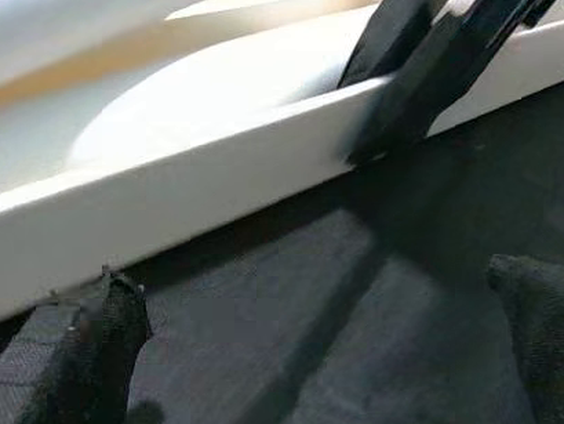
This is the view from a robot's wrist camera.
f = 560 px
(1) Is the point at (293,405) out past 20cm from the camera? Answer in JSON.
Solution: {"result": false}
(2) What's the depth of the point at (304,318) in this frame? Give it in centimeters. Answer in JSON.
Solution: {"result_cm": 15.9}
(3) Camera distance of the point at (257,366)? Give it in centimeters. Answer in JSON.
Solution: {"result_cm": 14.4}
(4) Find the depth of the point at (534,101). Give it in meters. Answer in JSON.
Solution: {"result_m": 0.283}
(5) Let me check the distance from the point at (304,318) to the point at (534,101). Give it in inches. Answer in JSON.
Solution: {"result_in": 7.6}
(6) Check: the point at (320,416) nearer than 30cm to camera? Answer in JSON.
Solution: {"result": true}
